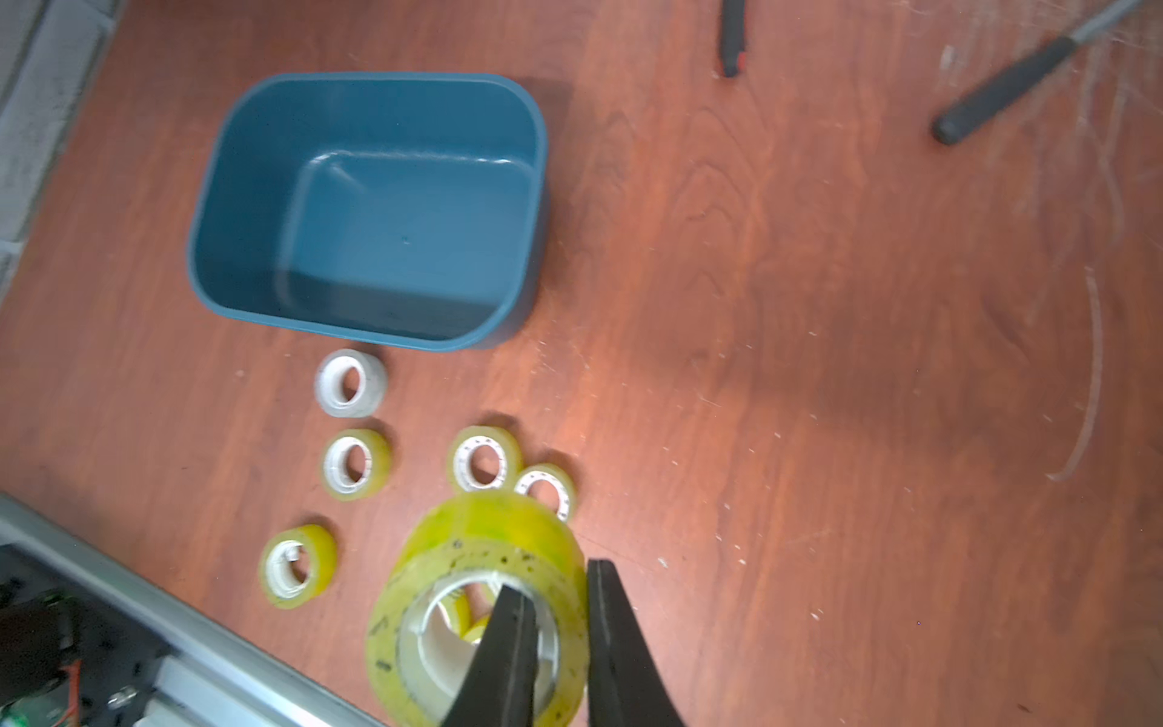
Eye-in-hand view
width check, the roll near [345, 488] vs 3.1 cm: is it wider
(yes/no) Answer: Yes
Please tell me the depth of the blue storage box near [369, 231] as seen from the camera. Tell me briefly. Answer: I'd say 32.6 cm.
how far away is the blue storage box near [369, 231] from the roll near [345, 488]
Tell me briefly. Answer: That's roughly 18.5 cm.
